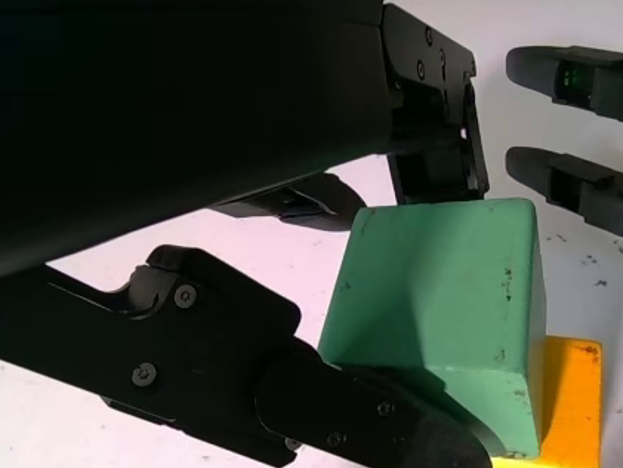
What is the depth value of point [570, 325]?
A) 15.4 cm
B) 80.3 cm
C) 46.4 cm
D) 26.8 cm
D
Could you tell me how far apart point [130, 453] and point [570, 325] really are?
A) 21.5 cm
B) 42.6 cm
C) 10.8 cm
A
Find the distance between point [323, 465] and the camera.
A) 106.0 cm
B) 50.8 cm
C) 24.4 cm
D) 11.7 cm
C
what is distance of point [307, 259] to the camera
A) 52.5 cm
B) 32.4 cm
B
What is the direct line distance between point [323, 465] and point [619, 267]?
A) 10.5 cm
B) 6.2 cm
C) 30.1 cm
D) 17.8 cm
D
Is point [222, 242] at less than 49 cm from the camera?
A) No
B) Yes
B
